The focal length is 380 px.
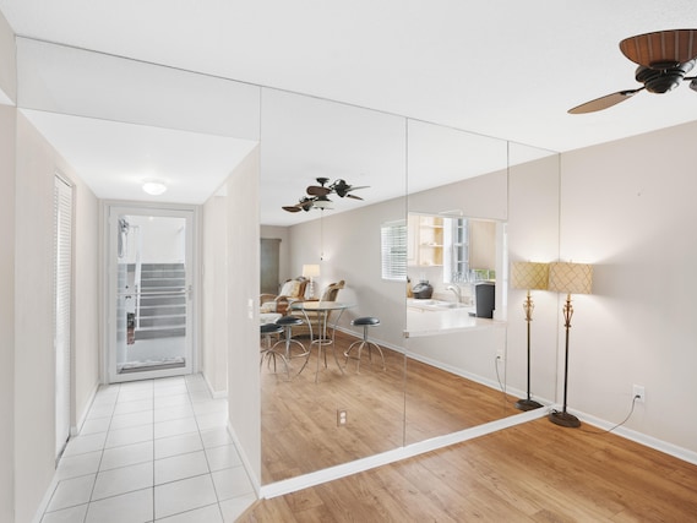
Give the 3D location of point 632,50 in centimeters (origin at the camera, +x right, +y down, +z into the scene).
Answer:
(102, -76, 137)

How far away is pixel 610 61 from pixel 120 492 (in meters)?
3.79

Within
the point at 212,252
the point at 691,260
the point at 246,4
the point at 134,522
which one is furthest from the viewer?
the point at 212,252

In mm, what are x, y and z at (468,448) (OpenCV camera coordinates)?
(932, 1453, 2955)

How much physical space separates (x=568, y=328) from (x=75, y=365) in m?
4.29

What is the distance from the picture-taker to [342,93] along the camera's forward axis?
95.9 inches

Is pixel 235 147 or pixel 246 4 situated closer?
pixel 246 4

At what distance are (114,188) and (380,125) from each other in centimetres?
267

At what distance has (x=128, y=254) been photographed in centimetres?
446

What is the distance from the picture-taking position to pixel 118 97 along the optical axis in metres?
2.01

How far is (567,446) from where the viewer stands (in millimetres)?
2984

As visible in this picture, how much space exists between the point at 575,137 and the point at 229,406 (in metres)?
3.71

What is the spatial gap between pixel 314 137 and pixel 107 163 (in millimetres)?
1572

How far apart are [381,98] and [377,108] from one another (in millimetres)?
157

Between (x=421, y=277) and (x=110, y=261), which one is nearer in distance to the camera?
(x=421, y=277)

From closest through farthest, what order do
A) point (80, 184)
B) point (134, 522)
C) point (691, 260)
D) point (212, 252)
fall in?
point (134, 522), point (691, 260), point (80, 184), point (212, 252)

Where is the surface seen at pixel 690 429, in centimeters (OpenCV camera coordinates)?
(250, 123, 278)

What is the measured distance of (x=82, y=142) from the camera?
7.70ft

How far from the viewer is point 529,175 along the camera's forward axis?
3.48 m

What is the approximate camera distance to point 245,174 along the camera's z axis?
2681 millimetres

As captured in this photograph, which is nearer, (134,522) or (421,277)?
(134,522)

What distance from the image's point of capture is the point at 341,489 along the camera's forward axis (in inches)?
95.1

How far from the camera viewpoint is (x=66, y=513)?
2.21 m
